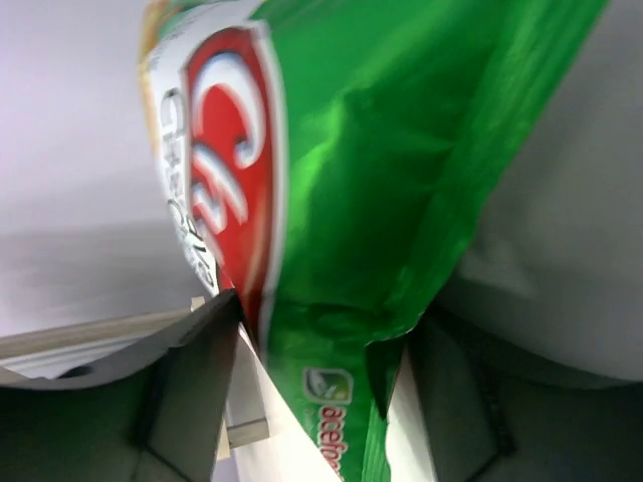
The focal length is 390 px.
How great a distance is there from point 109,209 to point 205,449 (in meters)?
0.500

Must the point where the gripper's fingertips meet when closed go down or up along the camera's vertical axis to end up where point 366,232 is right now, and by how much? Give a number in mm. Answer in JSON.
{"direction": "up", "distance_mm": 23}

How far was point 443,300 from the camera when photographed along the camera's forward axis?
13.3 centimetres

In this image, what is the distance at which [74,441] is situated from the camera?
56 mm

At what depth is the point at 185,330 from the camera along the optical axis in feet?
0.329

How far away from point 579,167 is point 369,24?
0.056 m

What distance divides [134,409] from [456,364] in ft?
0.216

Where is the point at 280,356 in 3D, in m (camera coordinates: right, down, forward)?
(-0.013, 0.034, 0.118)

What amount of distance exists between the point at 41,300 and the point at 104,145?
1.402 feet

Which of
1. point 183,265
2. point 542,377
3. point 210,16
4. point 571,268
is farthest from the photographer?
point 183,265

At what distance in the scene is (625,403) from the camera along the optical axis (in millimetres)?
43

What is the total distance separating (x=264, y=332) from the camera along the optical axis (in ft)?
0.384

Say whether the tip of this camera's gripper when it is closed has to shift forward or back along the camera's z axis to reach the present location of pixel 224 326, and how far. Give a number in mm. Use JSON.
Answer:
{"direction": "back", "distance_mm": 24}

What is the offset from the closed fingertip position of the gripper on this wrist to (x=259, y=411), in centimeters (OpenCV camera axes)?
(-8.0, 18.7, 33.9)

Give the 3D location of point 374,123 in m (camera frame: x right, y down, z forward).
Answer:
(0.010, -0.026, 0.084)

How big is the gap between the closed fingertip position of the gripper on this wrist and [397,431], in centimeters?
7.8

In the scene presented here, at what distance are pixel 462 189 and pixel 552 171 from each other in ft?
0.073

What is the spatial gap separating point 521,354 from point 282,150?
2.73 inches

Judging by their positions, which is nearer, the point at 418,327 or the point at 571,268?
the point at 571,268

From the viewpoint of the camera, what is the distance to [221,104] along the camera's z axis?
0.343 ft

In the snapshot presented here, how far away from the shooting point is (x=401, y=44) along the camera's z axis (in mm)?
78

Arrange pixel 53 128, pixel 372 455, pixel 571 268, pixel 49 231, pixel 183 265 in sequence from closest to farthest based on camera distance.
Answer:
1. pixel 571 268
2. pixel 372 455
3. pixel 53 128
4. pixel 49 231
5. pixel 183 265

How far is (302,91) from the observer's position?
86mm

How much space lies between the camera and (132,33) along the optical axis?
1.069 ft

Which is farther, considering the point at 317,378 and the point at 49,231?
the point at 49,231

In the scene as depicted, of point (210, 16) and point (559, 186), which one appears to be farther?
point (210, 16)

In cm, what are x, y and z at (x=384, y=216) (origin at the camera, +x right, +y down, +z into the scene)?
(1.4, -0.7, 9.5)
